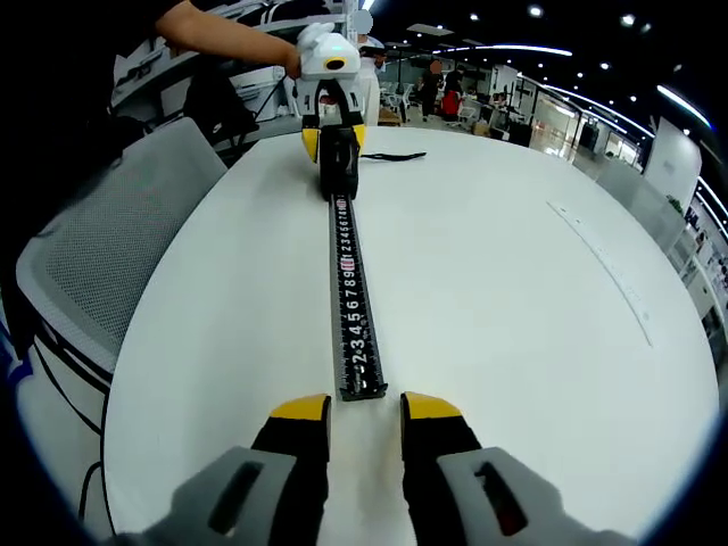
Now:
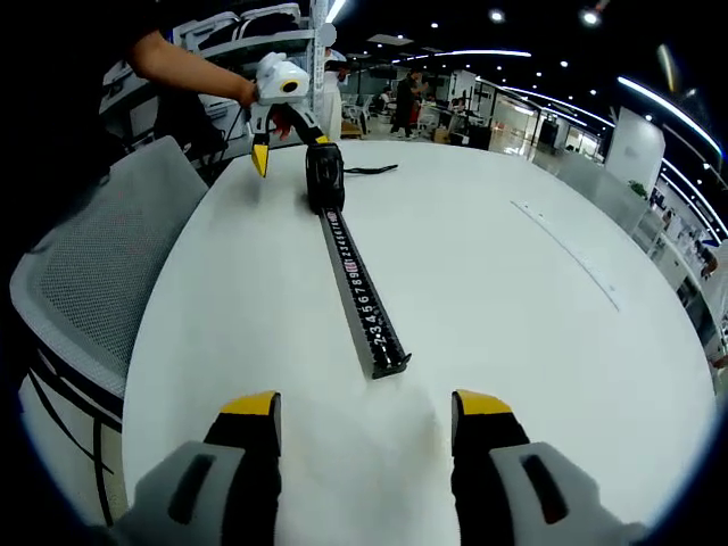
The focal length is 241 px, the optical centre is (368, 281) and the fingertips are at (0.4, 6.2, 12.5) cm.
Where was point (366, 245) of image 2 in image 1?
[373, 236]
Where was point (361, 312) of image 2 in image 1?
[345, 320]
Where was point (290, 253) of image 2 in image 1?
[290, 242]
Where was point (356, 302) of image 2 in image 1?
[343, 307]
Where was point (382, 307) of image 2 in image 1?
[371, 318]
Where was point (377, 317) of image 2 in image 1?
[362, 329]
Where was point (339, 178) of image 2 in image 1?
[352, 163]
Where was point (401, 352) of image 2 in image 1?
[379, 377]
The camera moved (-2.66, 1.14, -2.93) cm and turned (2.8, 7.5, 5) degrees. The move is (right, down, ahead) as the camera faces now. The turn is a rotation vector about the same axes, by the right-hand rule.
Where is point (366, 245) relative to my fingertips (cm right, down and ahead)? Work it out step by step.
Match in image 1: (373, 236)
Lens distortion: small
Corrected for the turn = (373, 236) rotated by (-2.8, -7.5, -5) degrees = (338, 249)
Parallax in x = 338 - 366 = -28 px
Pixels from centre = 338 - 368 = -30 px
Depth = (focal length · move right - pixels from centre · move ahead) / parallax = (241 · (-2.66) - (-30) · (-2.93)) / (-28) = (-641.06 - 87.9) / (-28) = -728.96 / (-28) = 26.0 cm
Right of the camera = (x - centre x) · depth / focal length = (366 - 368) · 26.0 / 241 = -0.2 cm
Down from the camera = (y - centre y) · depth / focal length = (245 - 281) · 26.0 / 241 = -3.9 cm
From the fingertips = (right, down, depth) - fingertips = (-0.2, -3.9, 26.0) - (0.4, 6.2, 12.5) = (-0.6, -10.1, 13.5) cm
Between the fingers? no
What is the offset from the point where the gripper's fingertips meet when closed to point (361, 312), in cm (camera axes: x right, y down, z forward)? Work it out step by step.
Match in image 1: (345, 320)
Lens distortion: small
Corrected for the turn = (345, 320) rotated by (-2.8, -7.5, -5) degrees = (316, 336)
Parallax in x = 316 - 361 = -45 px
Pixels from centre = 316 - 368 = -52 px
Depth = (focal length · move right - pixels from centre · move ahead) / parallax = (241 · (-2.66) - (-52) · (-2.93)) / (-45) = (-641.06 - 152.36) / (-45) = -793.42 / (-45) = 17.6 cm
Right of the camera = (x - centre x) · depth / focal length = (361 - 368) · 17.6 / 241 = -0.5 cm
Down from the camera = (y - centre y) · depth / focal length = (312 - 281) · 17.6 / 241 = 2.3 cm
From the fingertips = (right, down, depth) - fingertips = (-0.5, 2.3, 17.6) - (0.4, 6.2, 12.5) = (-0.9, -3.9, 5.1) cm
Between the fingers? no
